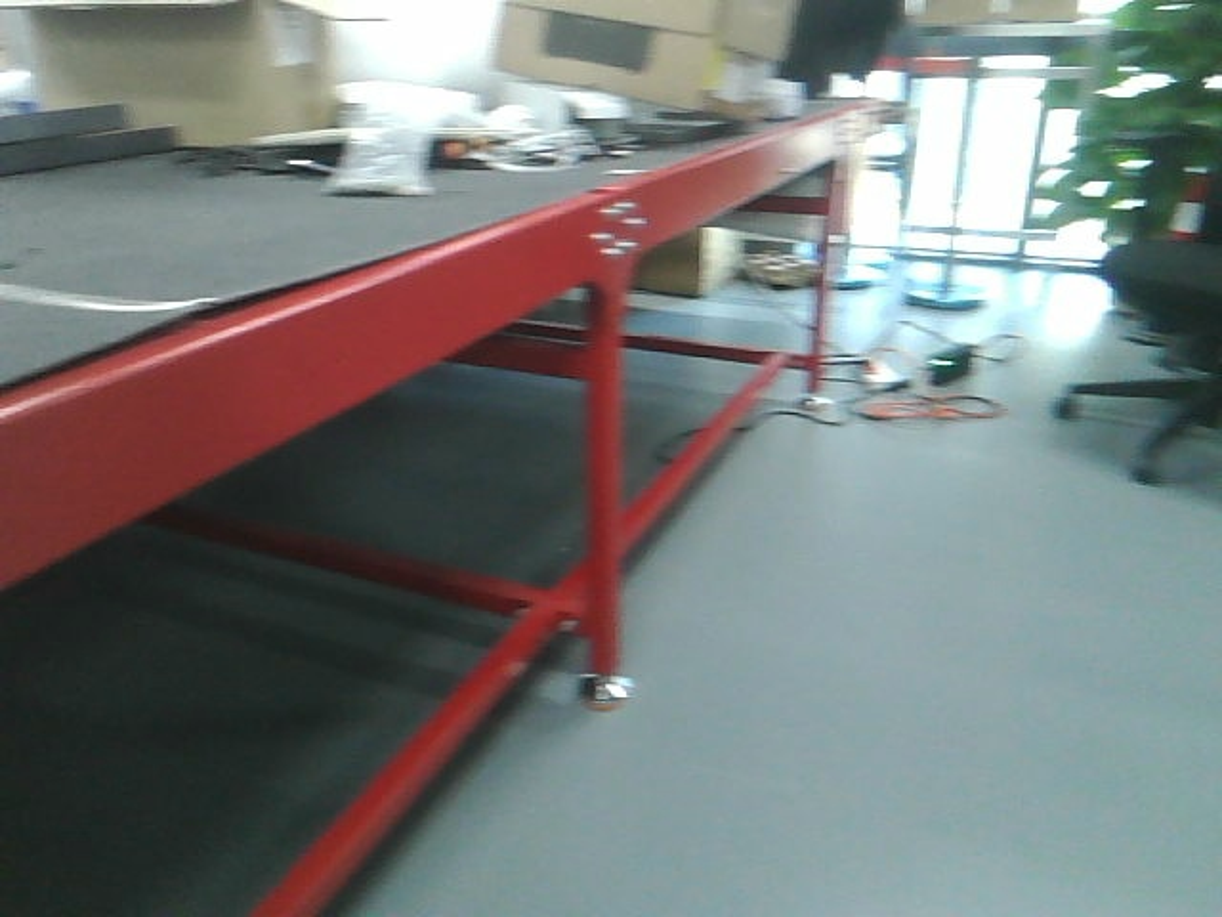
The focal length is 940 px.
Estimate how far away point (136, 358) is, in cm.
62.4
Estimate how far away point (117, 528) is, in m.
0.580
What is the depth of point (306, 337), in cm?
70.9
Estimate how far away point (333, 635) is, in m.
1.721
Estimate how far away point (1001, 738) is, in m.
1.402
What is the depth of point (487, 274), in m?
0.922
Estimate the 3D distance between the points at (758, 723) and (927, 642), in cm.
36.4
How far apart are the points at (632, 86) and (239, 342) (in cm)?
121.5
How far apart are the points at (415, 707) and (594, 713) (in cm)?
29.1
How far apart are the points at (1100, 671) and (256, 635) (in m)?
1.451
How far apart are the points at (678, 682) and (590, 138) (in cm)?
96.4
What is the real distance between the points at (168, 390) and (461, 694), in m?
1.019
